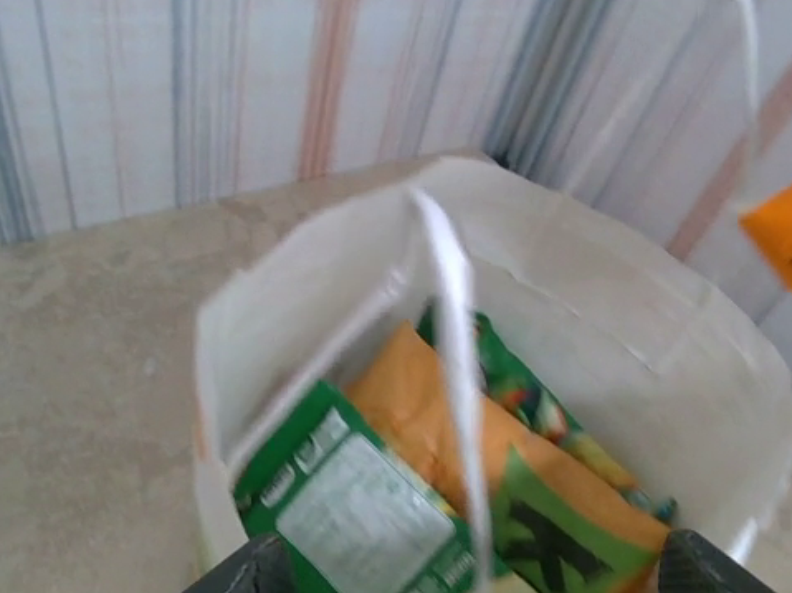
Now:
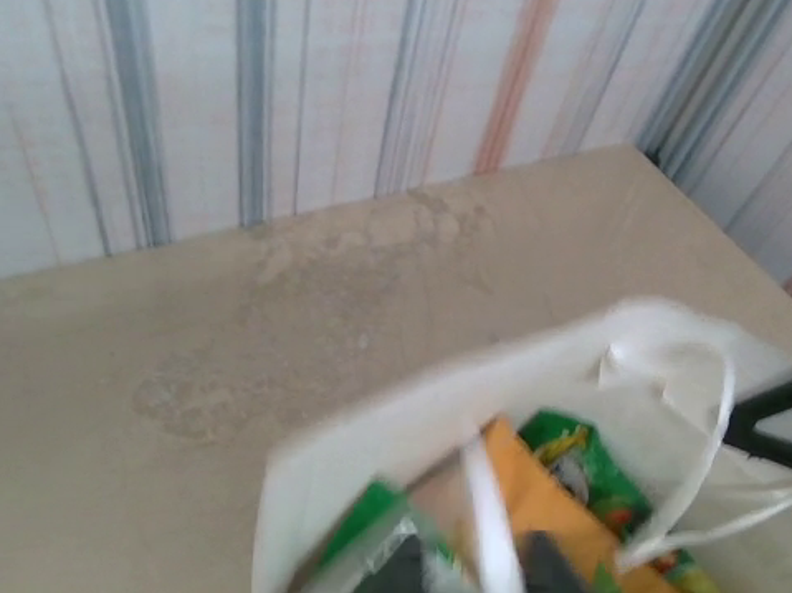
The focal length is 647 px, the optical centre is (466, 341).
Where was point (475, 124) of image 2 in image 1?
[288, 124]
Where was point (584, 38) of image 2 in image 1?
[401, 30]
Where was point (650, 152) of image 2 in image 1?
[498, 155]
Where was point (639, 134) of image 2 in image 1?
[483, 137]
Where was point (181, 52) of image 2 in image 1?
out of view
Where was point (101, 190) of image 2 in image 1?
out of view
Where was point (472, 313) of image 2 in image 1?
hidden
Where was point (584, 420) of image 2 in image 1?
moved
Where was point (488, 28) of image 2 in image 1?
[282, 14]
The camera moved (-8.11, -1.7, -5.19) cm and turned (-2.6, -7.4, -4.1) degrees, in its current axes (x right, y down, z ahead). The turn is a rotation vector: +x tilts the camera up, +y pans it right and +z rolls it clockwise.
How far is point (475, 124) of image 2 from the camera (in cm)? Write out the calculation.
In image 1: (288, 124)
Lens distortion: small
Corrected for the turn = (288, 124) rotated by (2.6, 7.4, 4.1) degrees = (390, 88)
Parallax in x = 390 - 475 = -85 px
Pixels from centre = 390 - 466 = -76 px
Depth = (focal length × move right - pixels from centre × move ahead) / parallax = (647 × (-8.11) - (-76) × (-5.19)) / (-85) = (-5247.17 - 394.44) / (-85) = -5641.61 / (-85) = 66.4 cm
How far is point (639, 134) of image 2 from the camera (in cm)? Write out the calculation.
In image 1: (483, 137)
Lens distortion: small
Corrected for the turn = (483, 137) rotated by (2.6, 7.4, 4.1) degrees = (584, 106)
Parallax in x = 584 - 639 = -55 px
Pixels from centre = 584 - 466 = 118 px
Depth = (focal length × move right - pixels from centre × move ahead) / parallax = (647 × (-8.11) - 118 × (-5.19)) / (-55) = (-5247.17 - (-612.42)) / (-55) = -4634.75 / (-55) = 84.3 cm
